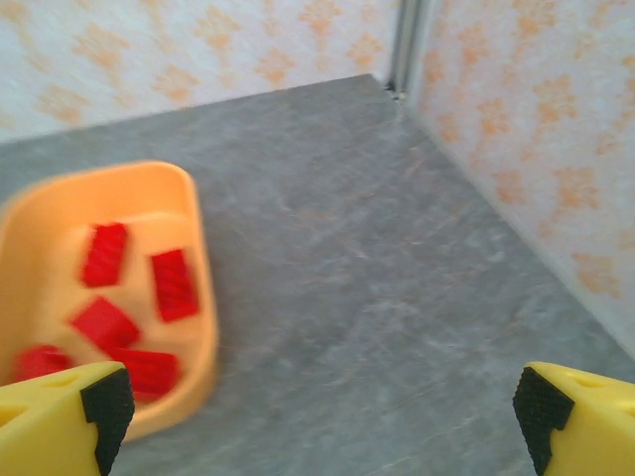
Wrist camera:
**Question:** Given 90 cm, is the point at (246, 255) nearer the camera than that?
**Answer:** yes

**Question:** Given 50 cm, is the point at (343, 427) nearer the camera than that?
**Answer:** yes

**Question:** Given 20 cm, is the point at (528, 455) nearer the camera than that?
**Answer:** no

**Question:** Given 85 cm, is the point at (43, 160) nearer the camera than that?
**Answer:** yes

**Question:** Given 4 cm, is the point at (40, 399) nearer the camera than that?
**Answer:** no

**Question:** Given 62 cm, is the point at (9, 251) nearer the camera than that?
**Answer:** yes

